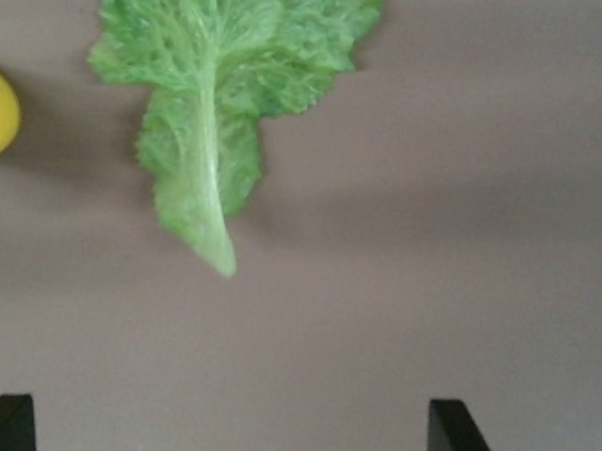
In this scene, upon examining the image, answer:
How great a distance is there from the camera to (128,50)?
293 mm

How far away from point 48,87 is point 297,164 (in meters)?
0.12

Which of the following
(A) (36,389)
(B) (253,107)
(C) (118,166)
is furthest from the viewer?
(A) (36,389)

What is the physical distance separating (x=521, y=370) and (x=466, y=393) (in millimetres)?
32

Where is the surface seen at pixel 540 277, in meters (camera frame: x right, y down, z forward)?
(0.124, 0.026, 0.361)

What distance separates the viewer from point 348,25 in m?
0.29

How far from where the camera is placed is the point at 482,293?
0.36 m

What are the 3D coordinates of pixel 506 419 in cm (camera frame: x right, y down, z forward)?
(11.6, 10.9, 40.0)

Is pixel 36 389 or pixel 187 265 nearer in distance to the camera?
pixel 187 265

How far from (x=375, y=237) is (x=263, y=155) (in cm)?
7.1

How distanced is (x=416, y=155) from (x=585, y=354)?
0.15 metres

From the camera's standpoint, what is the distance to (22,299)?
35.7cm

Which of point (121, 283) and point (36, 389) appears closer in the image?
point (121, 283)

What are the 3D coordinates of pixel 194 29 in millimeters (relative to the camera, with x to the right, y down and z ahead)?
(-44, -82, 279)

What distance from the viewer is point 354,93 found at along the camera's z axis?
315 millimetres

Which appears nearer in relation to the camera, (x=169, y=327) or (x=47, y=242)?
(x=47, y=242)

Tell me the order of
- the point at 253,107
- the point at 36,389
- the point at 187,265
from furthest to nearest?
the point at 36,389 > the point at 187,265 > the point at 253,107

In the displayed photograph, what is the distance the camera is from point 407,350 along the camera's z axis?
37.7 cm

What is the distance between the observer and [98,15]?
295 millimetres

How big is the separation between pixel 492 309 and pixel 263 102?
165 millimetres

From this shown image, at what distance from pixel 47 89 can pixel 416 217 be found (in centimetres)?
18.7

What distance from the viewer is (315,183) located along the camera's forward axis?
33.4 centimetres

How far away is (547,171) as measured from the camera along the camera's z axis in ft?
1.10
